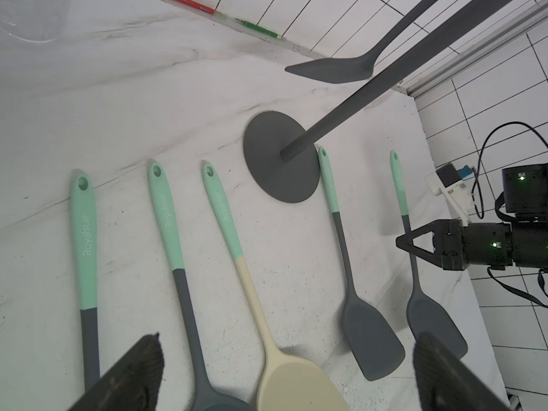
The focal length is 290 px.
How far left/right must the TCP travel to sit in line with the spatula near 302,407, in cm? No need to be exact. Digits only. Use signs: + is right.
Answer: 2
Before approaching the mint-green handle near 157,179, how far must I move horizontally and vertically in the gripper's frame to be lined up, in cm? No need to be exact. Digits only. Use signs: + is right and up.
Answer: [-13, -5]
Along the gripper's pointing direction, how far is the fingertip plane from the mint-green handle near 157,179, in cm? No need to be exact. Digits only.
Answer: 22
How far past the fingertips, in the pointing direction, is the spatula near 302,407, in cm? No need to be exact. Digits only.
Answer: 11
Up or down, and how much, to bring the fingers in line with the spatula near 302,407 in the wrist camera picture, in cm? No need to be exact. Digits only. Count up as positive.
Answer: -25
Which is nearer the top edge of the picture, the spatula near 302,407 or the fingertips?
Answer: the fingertips
